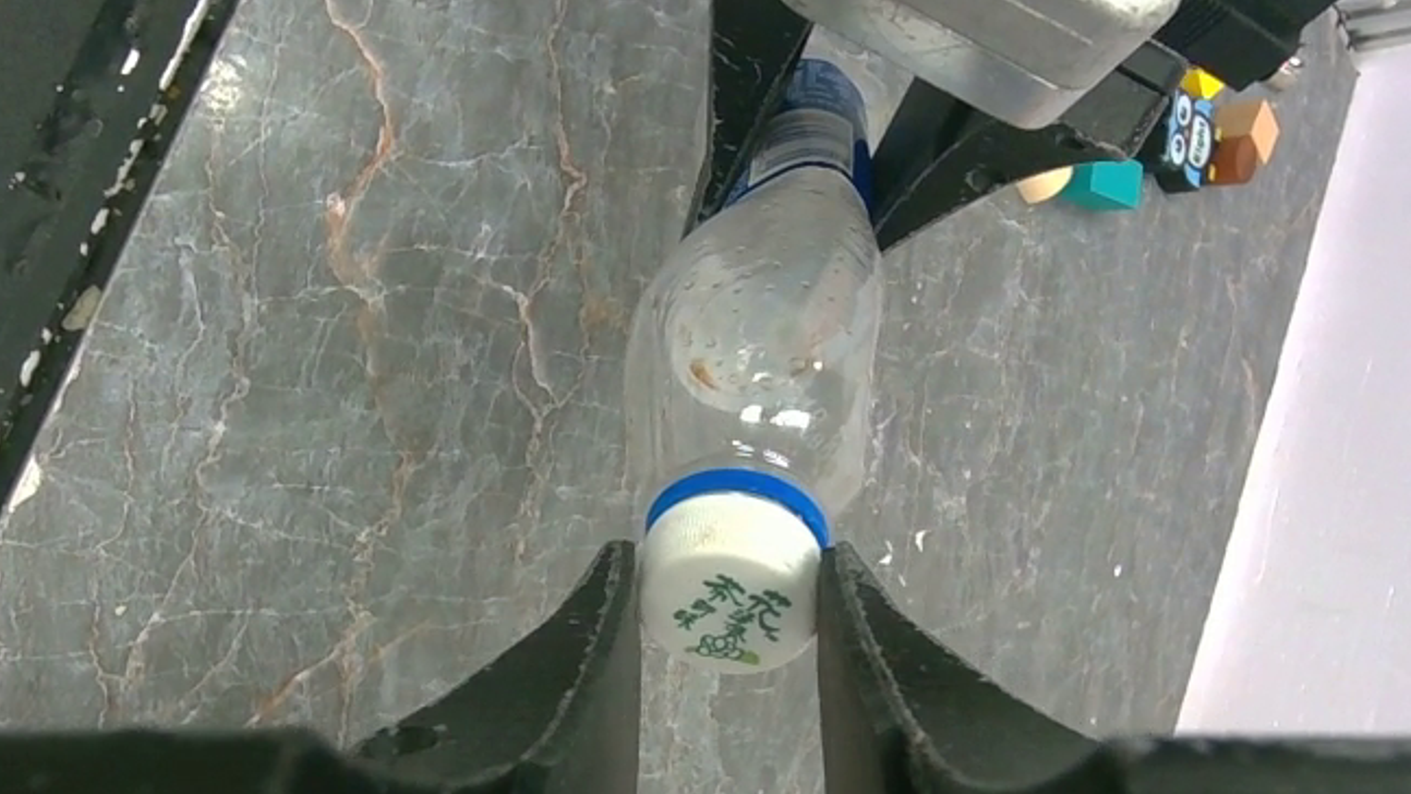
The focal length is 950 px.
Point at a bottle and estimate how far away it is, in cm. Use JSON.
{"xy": [751, 347], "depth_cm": 17.4}
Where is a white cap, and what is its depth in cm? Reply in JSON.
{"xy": [731, 548], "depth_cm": 14.0}
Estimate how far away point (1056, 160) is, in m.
0.18
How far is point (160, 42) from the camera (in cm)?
24.4
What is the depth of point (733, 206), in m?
0.20
